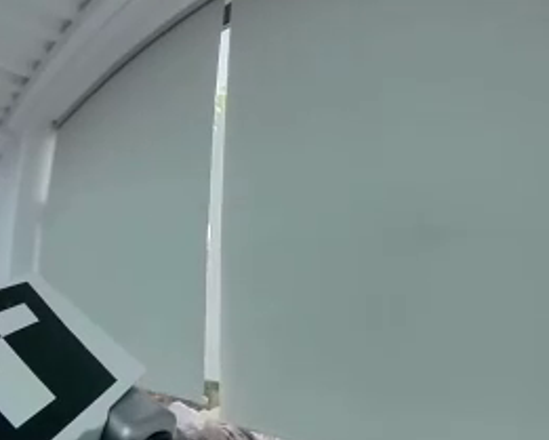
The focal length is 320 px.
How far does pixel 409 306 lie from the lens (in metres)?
0.728

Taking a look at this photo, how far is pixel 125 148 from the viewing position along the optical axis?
1635 millimetres

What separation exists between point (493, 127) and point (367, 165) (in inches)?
13.39

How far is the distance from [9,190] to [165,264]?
6.720ft

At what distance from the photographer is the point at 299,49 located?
46.21 inches

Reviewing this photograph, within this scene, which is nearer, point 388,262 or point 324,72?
point 388,262

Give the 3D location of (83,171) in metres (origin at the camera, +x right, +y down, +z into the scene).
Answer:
(-1.172, -0.367, 1.887)

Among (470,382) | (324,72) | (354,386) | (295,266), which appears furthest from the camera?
(324,72)

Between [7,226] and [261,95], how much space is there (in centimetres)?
221.0

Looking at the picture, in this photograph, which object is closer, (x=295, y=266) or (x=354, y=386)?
(x=354, y=386)

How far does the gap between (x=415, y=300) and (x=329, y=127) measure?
1.858 feet

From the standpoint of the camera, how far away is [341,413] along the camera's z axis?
71.0cm

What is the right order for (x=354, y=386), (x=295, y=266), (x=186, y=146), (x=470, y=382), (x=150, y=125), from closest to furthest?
(x=470, y=382) < (x=354, y=386) < (x=295, y=266) < (x=186, y=146) < (x=150, y=125)

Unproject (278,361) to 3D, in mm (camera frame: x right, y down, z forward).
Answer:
(16, 399, 851)

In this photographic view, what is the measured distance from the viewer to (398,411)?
64.6 cm

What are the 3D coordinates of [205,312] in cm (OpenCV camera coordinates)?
(-24.0, 30.8, 104.5)

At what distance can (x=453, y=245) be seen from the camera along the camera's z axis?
2.385 feet

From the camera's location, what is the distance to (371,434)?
65.4 cm

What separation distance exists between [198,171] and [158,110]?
1.716 ft

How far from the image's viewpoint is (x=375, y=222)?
84.3 cm

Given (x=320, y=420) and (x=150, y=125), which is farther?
(x=150, y=125)

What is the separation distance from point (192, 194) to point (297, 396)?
2.743 feet

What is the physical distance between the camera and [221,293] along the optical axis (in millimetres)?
1034
